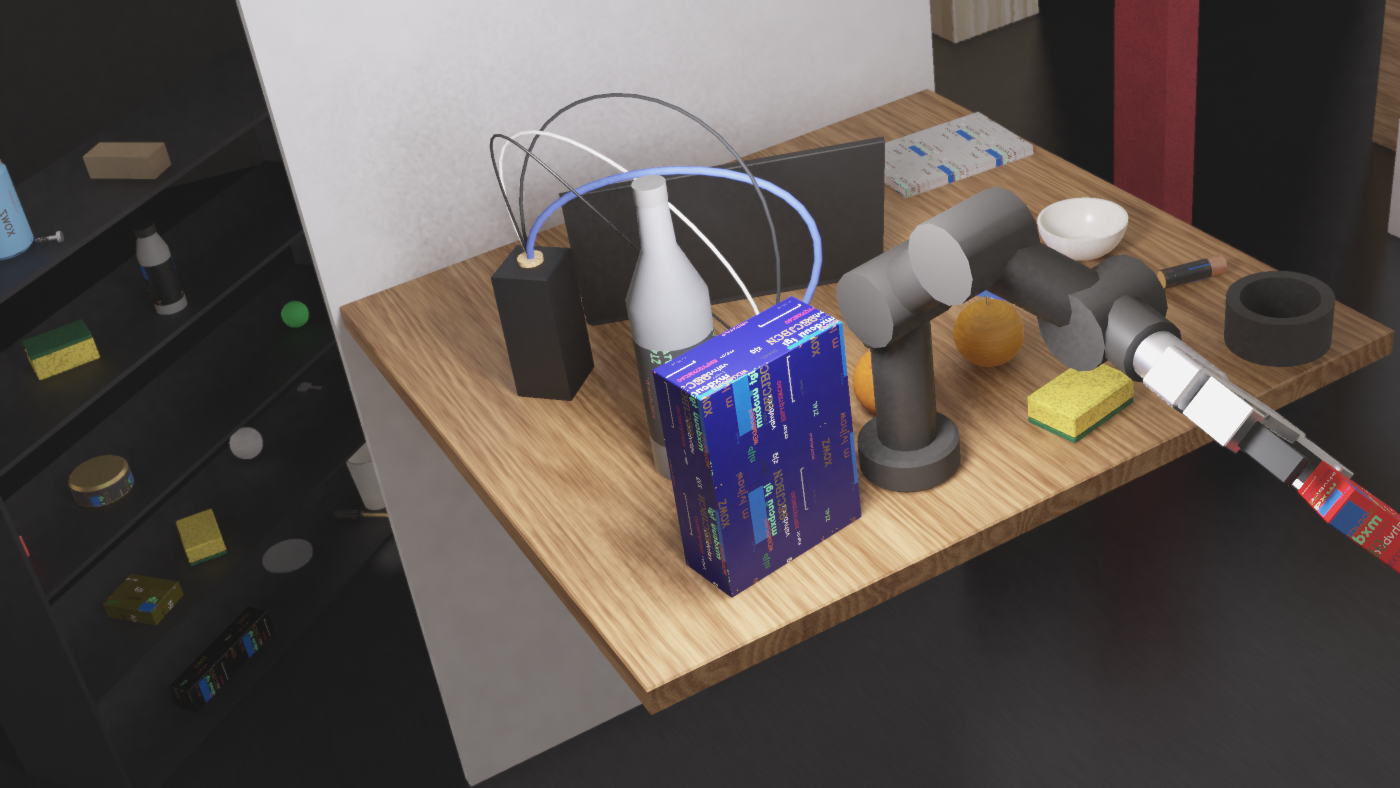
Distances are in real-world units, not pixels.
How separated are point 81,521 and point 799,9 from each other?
122.3 centimetres

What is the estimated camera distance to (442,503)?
2.20 m

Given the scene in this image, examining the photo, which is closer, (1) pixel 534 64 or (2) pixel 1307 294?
(2) pixel 1307 294

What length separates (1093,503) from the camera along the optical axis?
278.1 centimetres

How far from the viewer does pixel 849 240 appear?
1.84 metres

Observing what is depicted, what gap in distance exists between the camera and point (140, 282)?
2.54 metres

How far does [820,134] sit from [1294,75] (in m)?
2.18

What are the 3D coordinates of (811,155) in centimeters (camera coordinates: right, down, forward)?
(11.2, -24.1, 172.2)

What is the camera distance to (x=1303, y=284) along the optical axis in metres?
1.69

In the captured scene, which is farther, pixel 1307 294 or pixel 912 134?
pixel 912 134

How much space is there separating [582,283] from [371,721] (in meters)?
1.04

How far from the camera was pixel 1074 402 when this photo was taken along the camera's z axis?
5.248 ft

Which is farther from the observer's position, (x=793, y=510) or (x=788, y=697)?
(x=788, y=697)

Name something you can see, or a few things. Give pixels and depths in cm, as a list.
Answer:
- battery (1192,271): 178.8 cm
- sponge (1080,401): 160.0 cm

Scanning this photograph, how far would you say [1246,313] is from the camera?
1653 millimetres

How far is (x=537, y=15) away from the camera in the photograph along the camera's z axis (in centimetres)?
195.8

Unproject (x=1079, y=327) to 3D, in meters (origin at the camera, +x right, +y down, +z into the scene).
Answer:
(0.308, -0.054, 1.385)

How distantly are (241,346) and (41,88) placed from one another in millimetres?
1671
